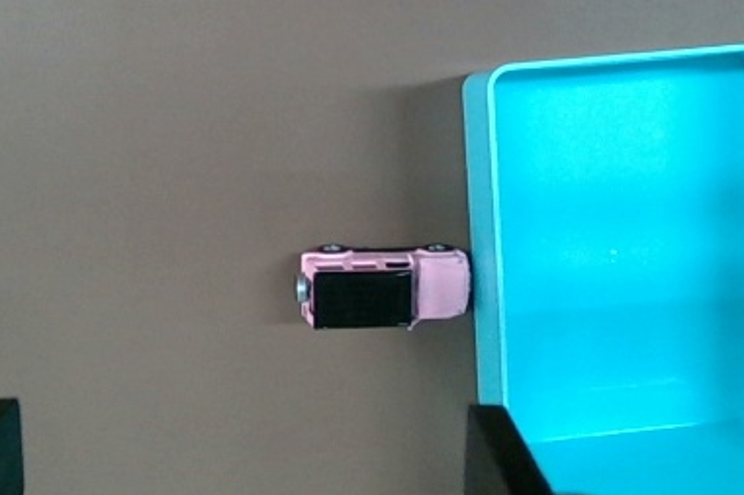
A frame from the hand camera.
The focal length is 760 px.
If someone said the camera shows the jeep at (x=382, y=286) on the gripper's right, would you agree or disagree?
agree
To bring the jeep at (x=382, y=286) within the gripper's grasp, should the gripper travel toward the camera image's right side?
yes
